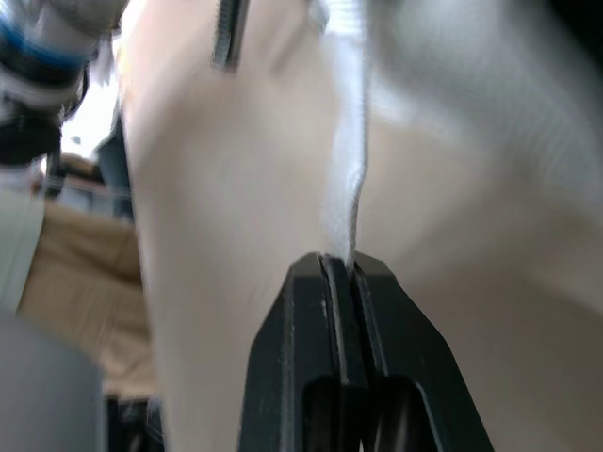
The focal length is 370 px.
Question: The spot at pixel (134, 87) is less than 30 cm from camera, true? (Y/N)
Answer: N.

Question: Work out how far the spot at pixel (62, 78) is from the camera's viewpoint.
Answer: Approximately 24.7 cm.

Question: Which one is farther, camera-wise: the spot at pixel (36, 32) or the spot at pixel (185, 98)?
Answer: The spot at pixel (185, 98).

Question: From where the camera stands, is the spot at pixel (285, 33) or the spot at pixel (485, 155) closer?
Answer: The spot at pixel (485, 155).

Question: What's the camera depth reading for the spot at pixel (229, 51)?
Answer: Approximately 19.3 cm.

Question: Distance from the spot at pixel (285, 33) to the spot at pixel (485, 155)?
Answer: Approximately 14.3 cm.

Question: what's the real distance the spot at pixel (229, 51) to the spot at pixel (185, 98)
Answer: Approximately 9.1 cm.

